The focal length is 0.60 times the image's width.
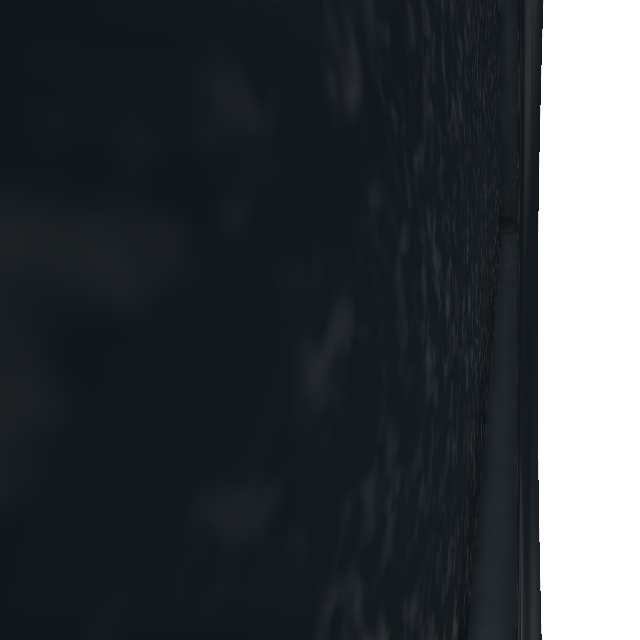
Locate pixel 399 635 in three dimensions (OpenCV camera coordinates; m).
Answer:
(0.076, 0.300, 0.373)

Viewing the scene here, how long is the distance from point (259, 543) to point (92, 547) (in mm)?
83

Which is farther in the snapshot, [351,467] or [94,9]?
[351,467]

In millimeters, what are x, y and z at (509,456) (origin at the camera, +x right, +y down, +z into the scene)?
(611, 440, 1262)

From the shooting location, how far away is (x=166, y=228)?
0.12 meters

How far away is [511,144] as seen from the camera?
2.73m

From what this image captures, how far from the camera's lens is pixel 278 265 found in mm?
182

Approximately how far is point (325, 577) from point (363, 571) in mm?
71

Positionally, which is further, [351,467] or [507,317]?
[507,317]

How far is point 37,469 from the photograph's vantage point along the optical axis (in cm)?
9.1

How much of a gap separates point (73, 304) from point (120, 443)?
41 mm

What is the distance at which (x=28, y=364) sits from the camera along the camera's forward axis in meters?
0.09

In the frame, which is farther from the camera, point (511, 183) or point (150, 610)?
point (511, 183)

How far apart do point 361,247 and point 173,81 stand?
0.568 feet

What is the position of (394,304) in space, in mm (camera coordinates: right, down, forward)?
(68, -14, 355)

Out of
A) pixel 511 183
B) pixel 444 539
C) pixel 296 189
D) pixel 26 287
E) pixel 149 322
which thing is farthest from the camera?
pixel 511 183

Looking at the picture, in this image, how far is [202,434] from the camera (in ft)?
0.45

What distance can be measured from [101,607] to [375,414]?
0.746 feet

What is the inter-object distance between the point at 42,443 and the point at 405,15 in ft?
1.53

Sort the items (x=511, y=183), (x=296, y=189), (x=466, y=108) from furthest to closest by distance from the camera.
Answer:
(x=511, y=183) > (x=466, y=108) > (x=296, y=189)

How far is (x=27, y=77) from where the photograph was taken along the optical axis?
8.9 cm

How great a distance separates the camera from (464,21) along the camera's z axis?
0.82 metres

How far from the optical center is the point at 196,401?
0.14 meters
